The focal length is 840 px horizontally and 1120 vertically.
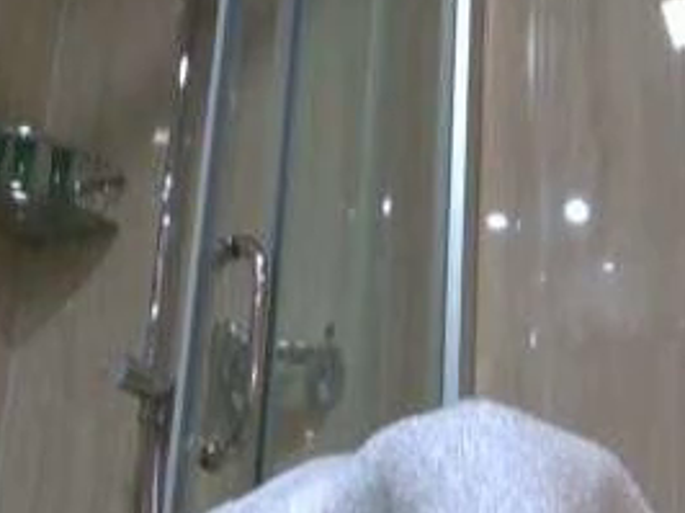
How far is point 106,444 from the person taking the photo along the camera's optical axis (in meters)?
1.477

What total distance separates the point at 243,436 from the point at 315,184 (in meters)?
0.658

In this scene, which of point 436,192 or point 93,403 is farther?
point 93,403

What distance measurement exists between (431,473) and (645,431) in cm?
88.7

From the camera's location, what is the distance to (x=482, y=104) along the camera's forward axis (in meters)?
1.264

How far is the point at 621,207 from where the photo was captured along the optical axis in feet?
3.663

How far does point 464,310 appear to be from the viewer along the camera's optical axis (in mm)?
1160

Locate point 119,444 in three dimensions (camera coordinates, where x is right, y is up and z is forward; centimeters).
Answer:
(-36.9, -23.7, 146.1)

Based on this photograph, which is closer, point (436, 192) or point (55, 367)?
point (436, 192)

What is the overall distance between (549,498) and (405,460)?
41 millimetres

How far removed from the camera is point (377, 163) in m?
1.357

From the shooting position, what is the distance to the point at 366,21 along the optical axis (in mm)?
1440

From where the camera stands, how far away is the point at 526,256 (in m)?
1.169

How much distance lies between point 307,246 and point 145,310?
1.083ft

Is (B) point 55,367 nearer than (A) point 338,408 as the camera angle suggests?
No

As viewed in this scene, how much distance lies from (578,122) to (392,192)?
0.990 ft

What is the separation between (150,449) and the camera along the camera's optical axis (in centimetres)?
141.2

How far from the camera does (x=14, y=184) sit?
154.0cm

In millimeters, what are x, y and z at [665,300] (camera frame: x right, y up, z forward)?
(424, -40, 1052)

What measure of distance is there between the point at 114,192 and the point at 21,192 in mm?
153

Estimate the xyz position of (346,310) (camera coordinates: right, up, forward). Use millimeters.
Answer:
(9, -61, 1308)
